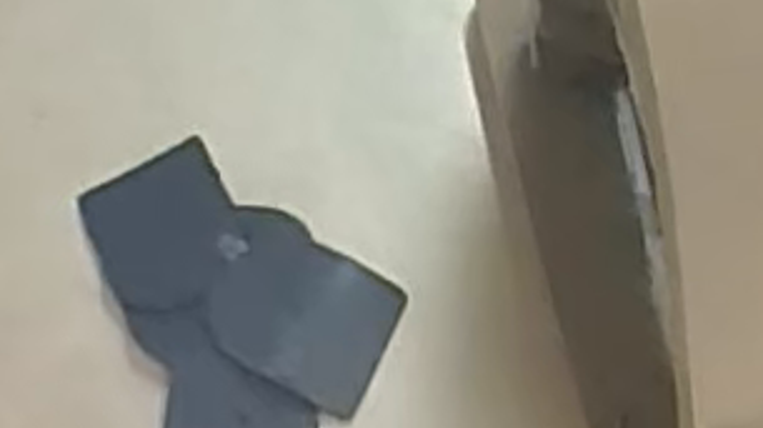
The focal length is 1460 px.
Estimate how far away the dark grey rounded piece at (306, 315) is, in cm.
27.7
